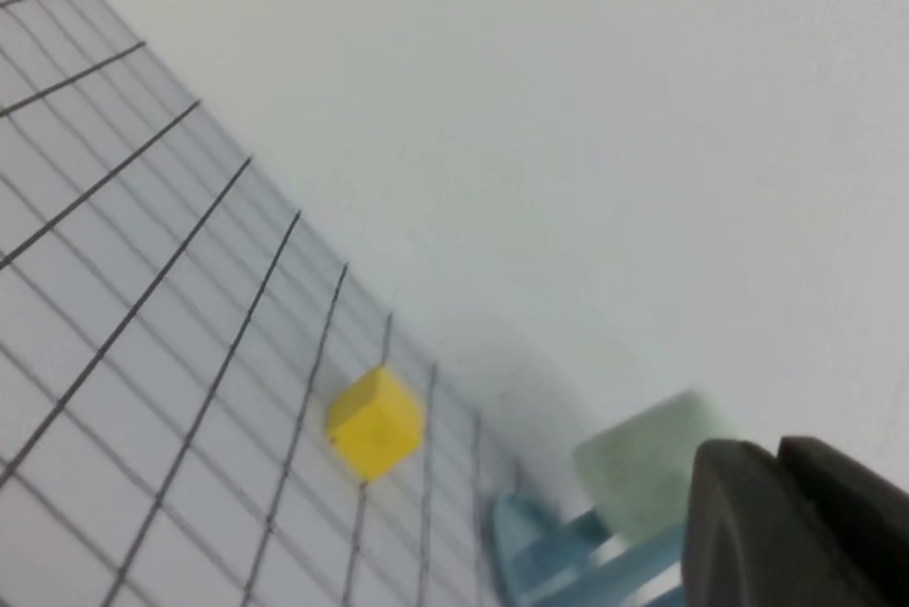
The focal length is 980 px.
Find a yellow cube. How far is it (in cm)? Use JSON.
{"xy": [374, 424], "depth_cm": 48.3}
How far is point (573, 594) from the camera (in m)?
0.56
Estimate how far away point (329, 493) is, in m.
0.46
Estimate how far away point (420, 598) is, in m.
0.47
